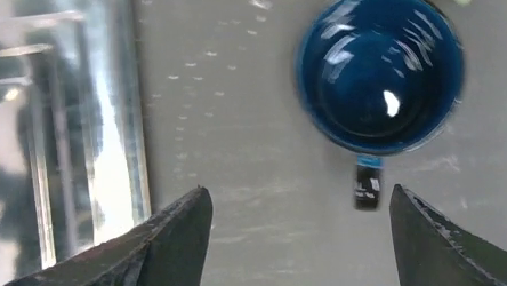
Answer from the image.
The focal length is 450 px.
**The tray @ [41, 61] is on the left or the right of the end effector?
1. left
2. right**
1. left

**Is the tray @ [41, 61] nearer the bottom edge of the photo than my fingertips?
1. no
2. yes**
1. no

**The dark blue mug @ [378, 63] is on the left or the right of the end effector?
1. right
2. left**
1. right

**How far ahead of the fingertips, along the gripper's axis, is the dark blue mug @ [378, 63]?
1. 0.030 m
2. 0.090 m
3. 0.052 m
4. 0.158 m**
4. 0.158 m

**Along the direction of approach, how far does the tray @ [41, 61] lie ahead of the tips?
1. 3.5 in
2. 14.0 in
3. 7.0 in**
3. 7.0 in

